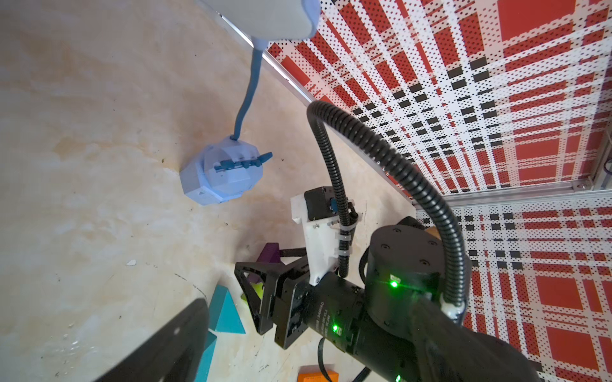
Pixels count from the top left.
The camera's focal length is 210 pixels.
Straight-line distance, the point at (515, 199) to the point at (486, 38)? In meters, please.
0.569 meters.
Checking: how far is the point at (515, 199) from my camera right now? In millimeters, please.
674 millimeters.
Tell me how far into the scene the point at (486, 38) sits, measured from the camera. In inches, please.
12.9 inches.
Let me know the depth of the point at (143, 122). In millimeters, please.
231 millimeters.
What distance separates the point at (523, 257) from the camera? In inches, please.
24.6 inches.
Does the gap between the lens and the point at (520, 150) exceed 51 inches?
No.
